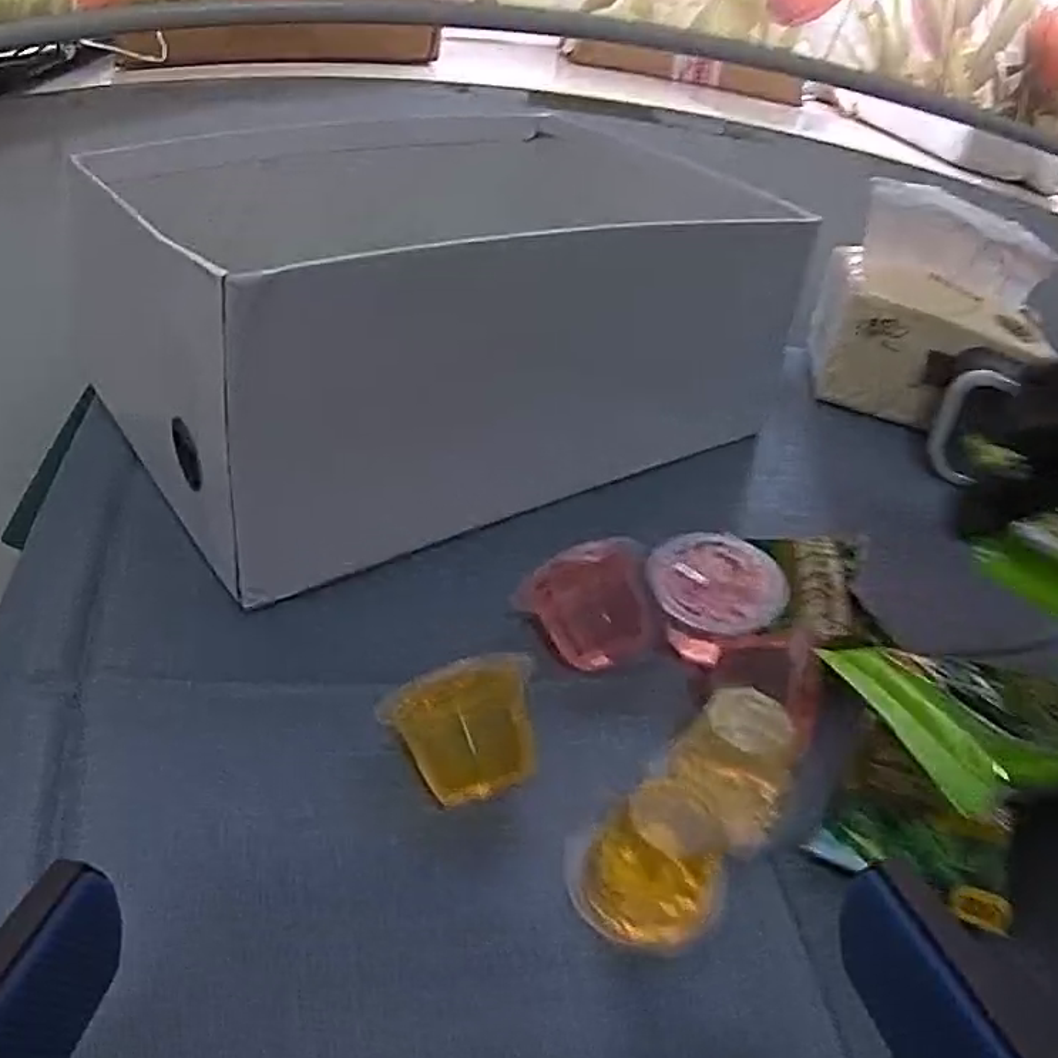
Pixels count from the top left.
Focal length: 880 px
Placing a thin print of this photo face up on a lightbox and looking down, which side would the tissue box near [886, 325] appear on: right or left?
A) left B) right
B
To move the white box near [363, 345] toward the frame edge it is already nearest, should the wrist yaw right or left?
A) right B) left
A
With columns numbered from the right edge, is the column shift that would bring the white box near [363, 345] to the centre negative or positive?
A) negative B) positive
A
